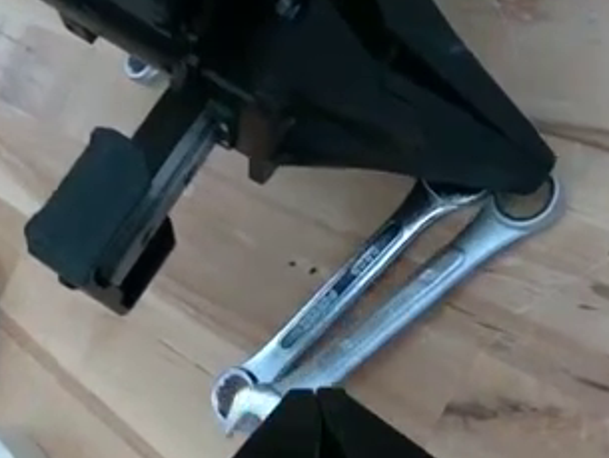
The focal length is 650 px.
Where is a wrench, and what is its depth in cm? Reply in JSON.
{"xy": [514, 217], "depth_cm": 18.2}
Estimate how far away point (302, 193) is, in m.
0.226
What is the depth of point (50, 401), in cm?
27.5
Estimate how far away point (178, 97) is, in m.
0.167
